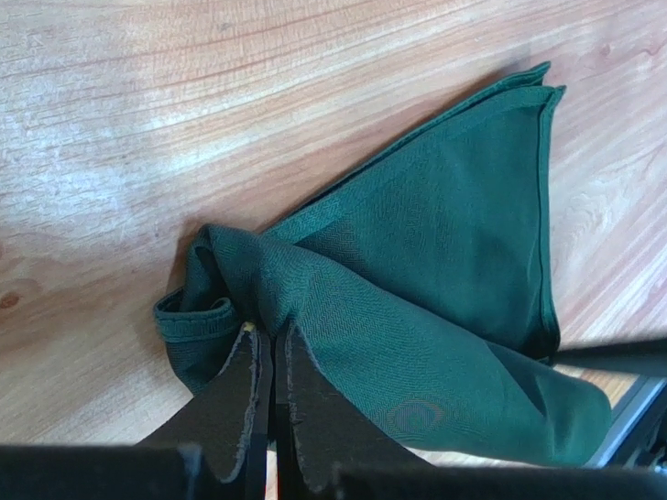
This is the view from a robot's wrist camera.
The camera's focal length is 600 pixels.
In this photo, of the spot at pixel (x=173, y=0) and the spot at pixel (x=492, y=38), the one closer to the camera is the spot at pixel (x=173, y=0).
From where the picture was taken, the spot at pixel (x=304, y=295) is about 16.2cm away.
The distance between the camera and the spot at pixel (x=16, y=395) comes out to 12.1cm.
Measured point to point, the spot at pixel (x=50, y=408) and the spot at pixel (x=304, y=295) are 6.9cm apart.
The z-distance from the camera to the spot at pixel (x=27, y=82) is 10.9cm.
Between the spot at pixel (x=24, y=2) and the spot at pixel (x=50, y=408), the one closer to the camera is the spot at pixel (x=24, y=2).
